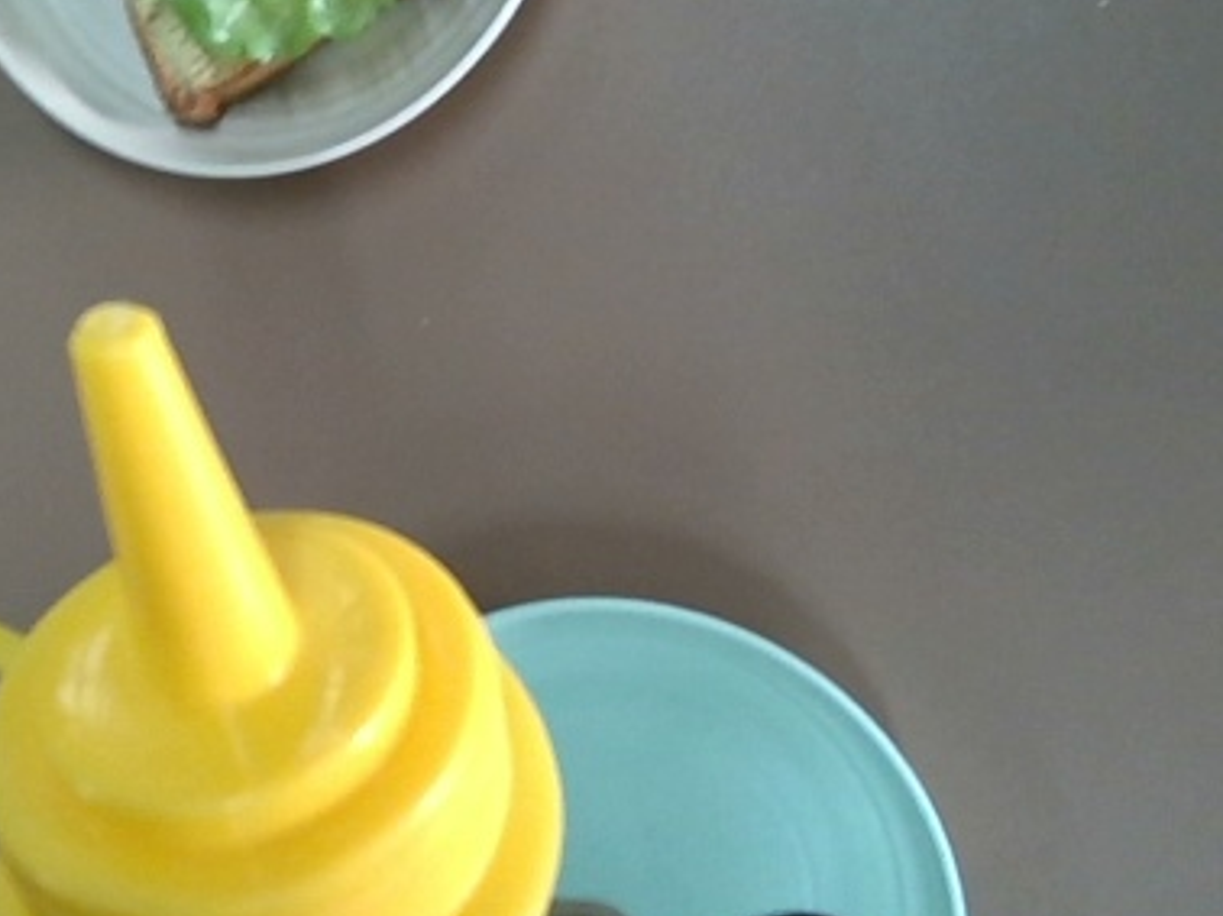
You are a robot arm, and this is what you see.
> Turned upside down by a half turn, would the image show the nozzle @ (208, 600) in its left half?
no
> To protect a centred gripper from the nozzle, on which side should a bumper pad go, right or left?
left
